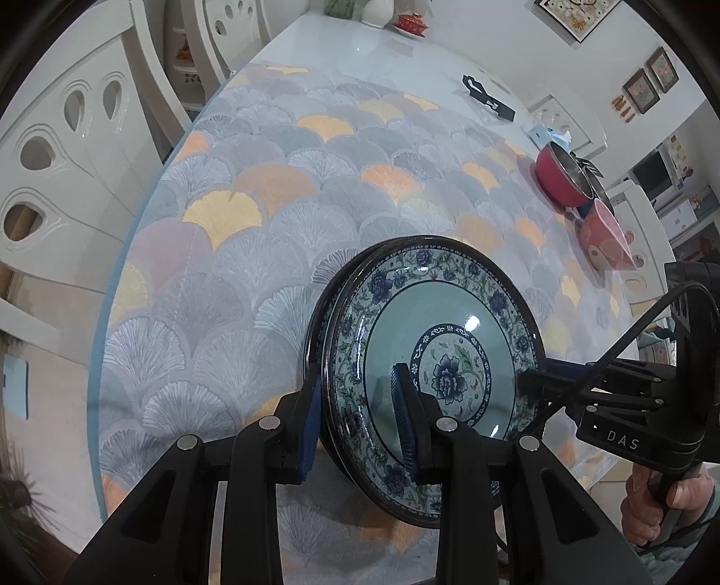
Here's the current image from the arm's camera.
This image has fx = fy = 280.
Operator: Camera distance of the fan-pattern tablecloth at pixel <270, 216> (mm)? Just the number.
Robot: 176
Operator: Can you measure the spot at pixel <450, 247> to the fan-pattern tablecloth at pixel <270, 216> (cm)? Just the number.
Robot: 12
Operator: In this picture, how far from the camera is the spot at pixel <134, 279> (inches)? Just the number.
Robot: 5
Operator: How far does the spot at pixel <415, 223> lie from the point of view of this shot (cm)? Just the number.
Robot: 22
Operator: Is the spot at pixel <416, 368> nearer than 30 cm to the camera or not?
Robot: Yes
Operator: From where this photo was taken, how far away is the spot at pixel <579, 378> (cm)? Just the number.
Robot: 14
